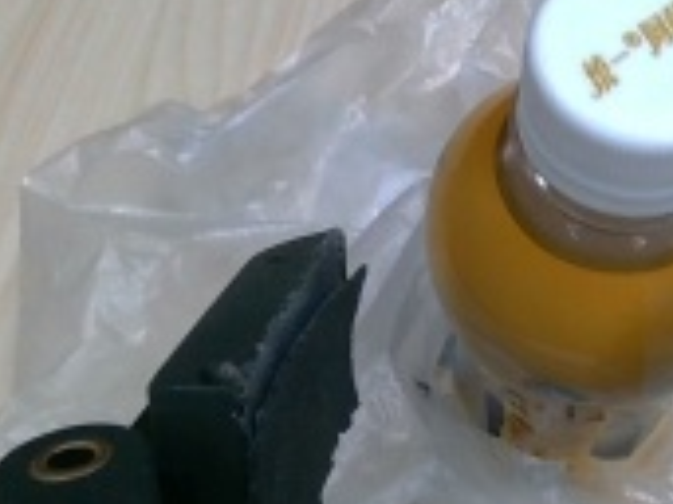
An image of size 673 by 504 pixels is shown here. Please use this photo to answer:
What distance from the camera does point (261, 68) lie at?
0.314m

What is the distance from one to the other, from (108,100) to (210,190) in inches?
3.09

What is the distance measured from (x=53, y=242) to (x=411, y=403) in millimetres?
110

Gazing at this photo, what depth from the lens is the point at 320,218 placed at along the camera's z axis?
0.902ft

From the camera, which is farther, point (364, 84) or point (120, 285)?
point (364, 84)

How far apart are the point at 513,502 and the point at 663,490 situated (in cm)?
3.4

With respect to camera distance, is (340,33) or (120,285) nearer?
(120,285)

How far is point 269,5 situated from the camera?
326 mm

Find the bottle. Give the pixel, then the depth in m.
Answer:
(604, 257), 0.115 m

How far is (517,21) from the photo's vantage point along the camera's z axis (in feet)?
0.962

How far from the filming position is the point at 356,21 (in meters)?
0.283

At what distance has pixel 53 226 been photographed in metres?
0.246

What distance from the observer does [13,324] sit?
0.939ft

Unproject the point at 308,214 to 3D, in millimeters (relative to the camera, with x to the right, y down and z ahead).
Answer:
(-7, -12, 276)

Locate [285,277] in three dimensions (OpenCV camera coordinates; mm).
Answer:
(-5, 3, 88)

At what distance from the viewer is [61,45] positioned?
33.2 cm

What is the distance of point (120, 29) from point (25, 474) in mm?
285
